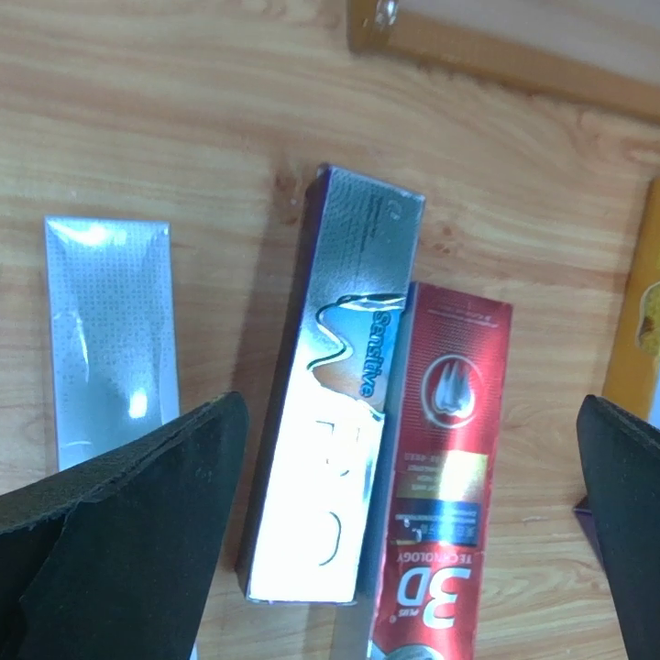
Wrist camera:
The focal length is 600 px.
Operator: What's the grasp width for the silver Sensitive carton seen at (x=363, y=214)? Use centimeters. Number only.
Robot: 4.8
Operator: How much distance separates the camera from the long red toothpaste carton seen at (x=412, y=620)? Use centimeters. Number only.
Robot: 26.6
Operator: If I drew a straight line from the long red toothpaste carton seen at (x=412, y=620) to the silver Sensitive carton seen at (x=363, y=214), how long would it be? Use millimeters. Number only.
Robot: 184
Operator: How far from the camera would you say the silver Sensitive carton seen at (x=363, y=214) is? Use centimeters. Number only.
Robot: 26.8
